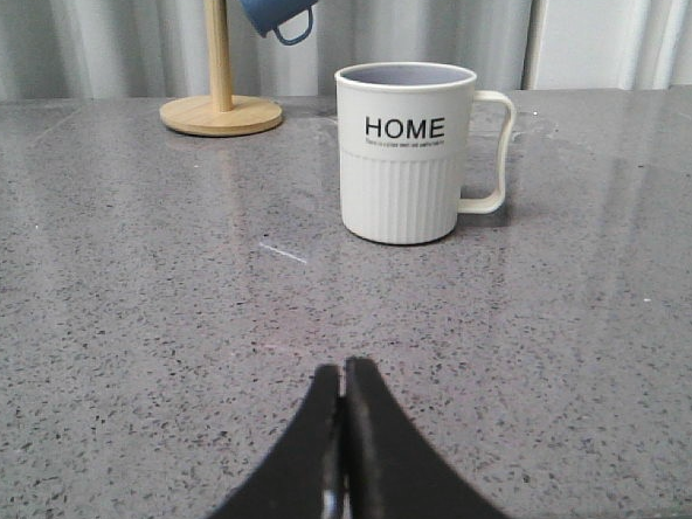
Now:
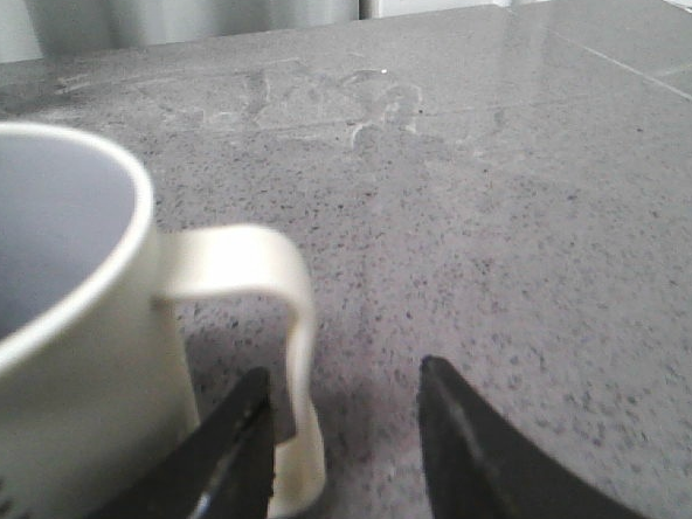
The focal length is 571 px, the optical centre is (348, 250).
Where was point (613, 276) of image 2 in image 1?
[654, 190]
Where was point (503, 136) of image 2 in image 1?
[608, 143]
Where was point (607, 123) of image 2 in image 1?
[678, 144]
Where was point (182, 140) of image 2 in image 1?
hidden
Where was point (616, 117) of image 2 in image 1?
[685, 143]
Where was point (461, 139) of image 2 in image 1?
[580, 142]
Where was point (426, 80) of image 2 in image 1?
[562, 119]
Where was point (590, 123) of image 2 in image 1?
[667, 143]
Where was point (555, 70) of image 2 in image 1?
[653, 121]
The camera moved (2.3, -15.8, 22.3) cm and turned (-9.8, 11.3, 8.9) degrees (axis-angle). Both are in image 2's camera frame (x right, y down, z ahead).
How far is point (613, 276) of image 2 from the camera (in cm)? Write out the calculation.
Match in image 1: (654, 190)
Lens distortion: small
Corrected for the turn = (654, 190) rotated by (9.8, -11.3, -8.9) degrees = (511, 60)
Disparity in y = 60 − 276 = -216 px
Pixels from centre = 60 − 250 = -190 px
Depth = (focal length × move down − pixels from centre × move ahead) ÷ disparity = (571 × (-15.8) − (-190) × 22.3) ÷ (-216) = (-9021.8 − (-4237)) ÷ (-216) = -4784.8 ÷ (-216) = 22.2 cm
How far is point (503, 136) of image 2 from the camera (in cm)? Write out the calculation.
Match in image 1: (608, 143)
Lens distortion: small
Corrected for the turn = (608, 143) rotated by (9.8, -11.3, -8.9) degrees = (465, 18)
Disparity in y = 18 − 136 = -118 px
Pixels from centre = 18 − 250 = -232 px
Depth = (focal length × move down − pixels from centre × move ahead) ÷ disparity = (571 × (-15.8) − (-232) × 22.3) ÷ (-118) = (-9021.8 − (-5173.6)) ÷ (-118) = -3848.2 ÷ (-118) = 32.6 cm
